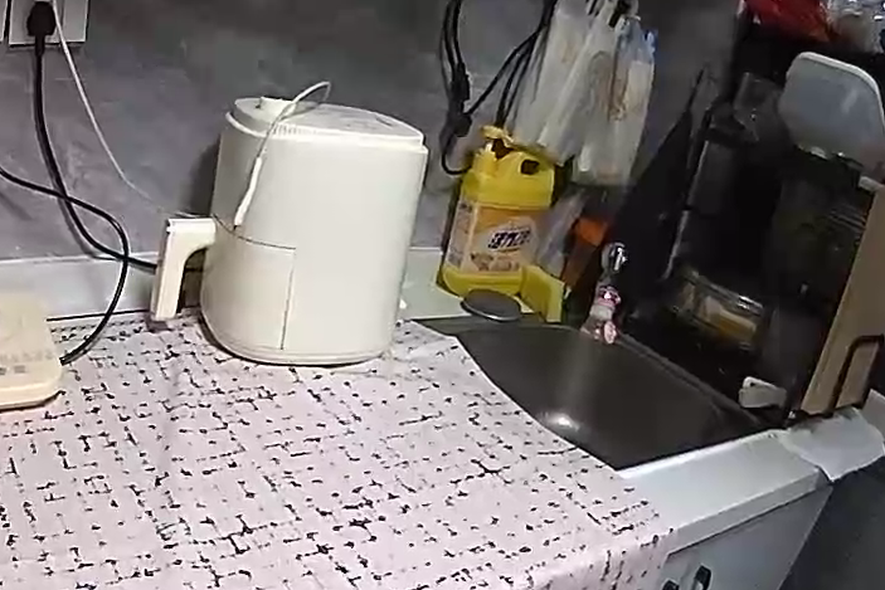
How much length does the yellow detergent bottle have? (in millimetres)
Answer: approx. 217 mm
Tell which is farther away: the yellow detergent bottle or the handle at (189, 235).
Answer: the yellow detergent bottle
